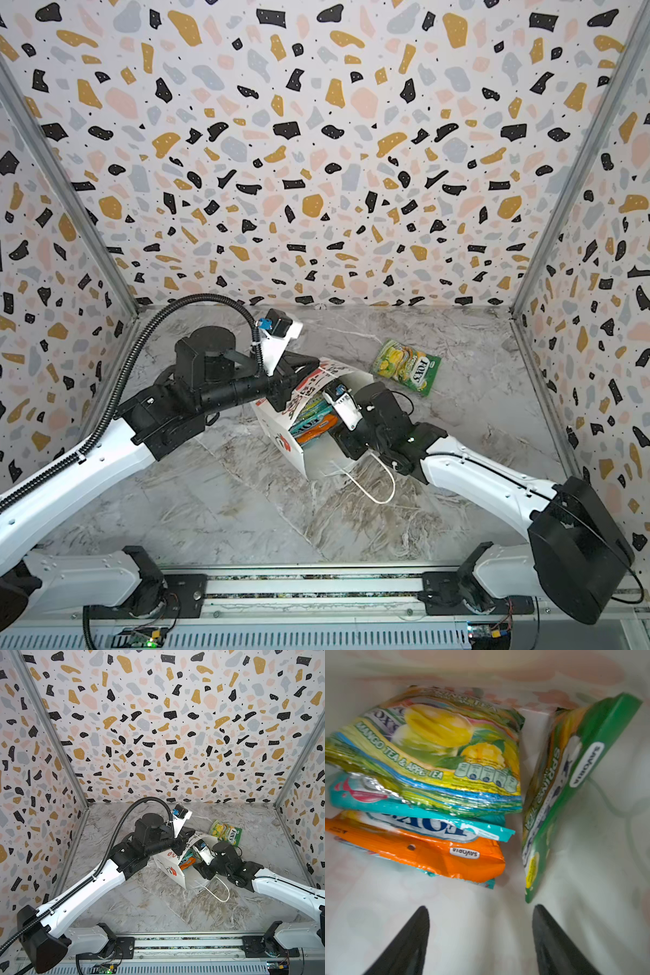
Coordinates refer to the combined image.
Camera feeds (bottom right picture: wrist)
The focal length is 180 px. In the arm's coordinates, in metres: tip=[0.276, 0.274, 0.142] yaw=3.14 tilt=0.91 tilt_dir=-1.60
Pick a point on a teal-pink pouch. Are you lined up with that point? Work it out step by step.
Teal-pink pouch: at (419, 816)
Going straight down, the gripper lands at: (477, 911)
Error right in the image: about -0.042 m
Error up in the image: about 0.059 m
Image right, in the arm's axes = (cos(yaw), sin(yaw)) = (cos(3.14), sin(3.14)) = (-1.000, 0.002)
Image up, in the arm's axes = (-sin(yaw), cos(yaw)) = (-0.002, -1.000)
Move = error right * image right + error up * image up = -0.042 * (-1.000, 0.002) + 0.059 * (-0.002, -1.000) = (0.042, -0.059) m
Goal = tip + move = (0.276, 0.274) + (0.042, -0.059) = (0.318, 0.215) m
Distance to move = sqrt(0.042^2 + (-0.059)^2) = 0.072 m
Lined up (within 0.02 m)? 0.072 >= 0.02, so no
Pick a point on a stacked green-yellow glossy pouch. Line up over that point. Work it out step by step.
Stacked green-yellow glossy pouch: at (433, 753)
Going straight down, the gripper lands at: (477, 911)
Error right in the image: about -0.033 m
Error up in the image: about 0.099 m
Image right, in the arm's axes = (cos(yaw), sin(yaw)) = (cos(3.14), sin(3.14)) = (-1.000, 0.002)
Image up, in the arm's axes = (-sin(yaw), cos(yaw)) = (-0.002, -1.000)
Move = error right * image right + error up * image up = -0.033 * (-1.000, 0.002) + 0.099 * (-0.002, -1.000) = (0.033, -0.099) m
Goal = tip + move = (0.276, 0.274) + (0.033, -0.099) = (0.309, 0.175) m
Distance to move = sqrt(0.033^2 + (-0.099)^2) = 0.104 m
Already lined up (within 0.02 m)? 0.104 >= 0.02, so no
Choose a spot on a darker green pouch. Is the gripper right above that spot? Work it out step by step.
Darker green pouch: at (574, 784)
Going straight down, the gripper lands at: (477, 911)
Error right in the image: about 0.058 m
Error up in the image: about 0.066 m
Image right, in the arm's axes = (cos(yaw), sin(yaw)) = (cos(3.14), sin(3.14)) = (-1.000, 0.002)
Image up, in the arm's axes = (-sin(yaw), cos(yaw)) = (-0.002, -1.000)
Move = error right * image right + error up * image up = 0.058 * (-1.000, 0.002) + 0.066 * (-0.002, -1.000) = (-0.058, -0.066) m
Goal = tip + move = (0.276, 0.274) + (-0.058, -0.066) = (0.218, 0.208) m
Distance to move = sqrt((-0.058)^2 + (-0.066)^2) = 0.088 m
Lined up (within 0.02 m)? 0.088 >= 0.02, so no
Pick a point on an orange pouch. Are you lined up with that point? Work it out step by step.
Orange pouch: at (422, 855)
Going straight down, the gripper lands at: (477, 911)
Error right in the image: about -0.043 m
Error up in the image: about 0.038 m
Image right, in the arm's axes = (cos(yaw), sin(yaw)) = (cos(3.14), sin(3.14)) = (-1.000, 0.002)
Image up, in the arm's axes = (-sin(yaw), cos(yaw)) = (-0.002, -1.000)
Move = error right * image right + error up * image up = -0.043 * (-1.000, 0.002) + 0.038 * (-0.002, -1.000) = (0.043, -0.038) m
Goal = tip + move = (0.276, 0.274) + (0.043, -0.038) = (0.319, 0.236) m
Distance to move = sqrt(0.043^2 + (-0.038)^2) = 0.057 m
Lined up (within 0.02 m)? 0.057 >= 0.02, so no
